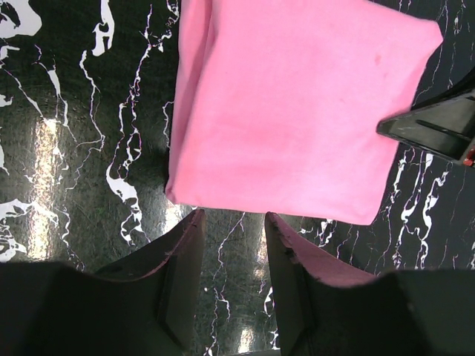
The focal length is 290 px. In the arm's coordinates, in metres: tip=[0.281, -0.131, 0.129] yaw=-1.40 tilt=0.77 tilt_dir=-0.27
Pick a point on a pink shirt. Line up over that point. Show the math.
Pink shirt: pixel (297, 104)
Going straight down, the gripper lands at: (190, 183)
Gap right in the picture ≈ 0.097 m
Gap up in the picture ≈ 0.067 m
Picture right, in the arm's axes = (cos(yaw), sin(yaw)) = (cos(-1.40), sin(-1.40)) = (0.170, -0.985)
Picture up, in the arm's axes = (-sin(yaw), cos(yaw)) = (0.985, 0.170)
Move = gap right · picture right + gap up · picture up = 0.097 · (0.170, -0.985) + 0.067 · (0.985, 0.170) = (0.082, -0.084) m
New position = tip + move = (0.281, -0.131) + (0.082, -0.084) = (0.363, -0.215) m
Distance to move = √(0.082² + (-0.084)²) = 0.117 m
Lined up before moving (within 0.02 m)? 0.117 ≥ 0.02, so no
